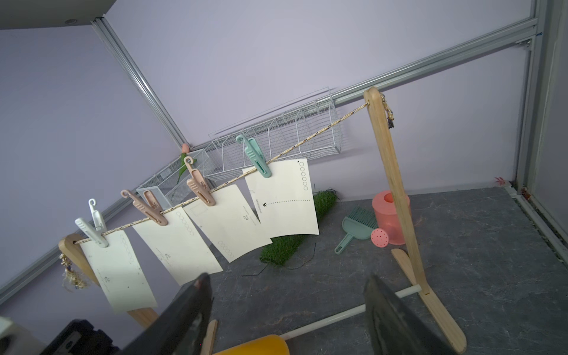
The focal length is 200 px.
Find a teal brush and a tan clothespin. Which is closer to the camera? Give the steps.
Teal brush: at (359, 224), depth ≈ 68.0 cm
Tan clothespin: at (198, 185), depth ≈ 28.6 cm
Compare the depths: 28.6 < 68.0
Answer: tan clothespin
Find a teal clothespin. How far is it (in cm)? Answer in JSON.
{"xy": [253, 151], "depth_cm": 27.2}
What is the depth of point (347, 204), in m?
0.787
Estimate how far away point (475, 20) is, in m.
0.427
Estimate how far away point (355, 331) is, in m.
0.456
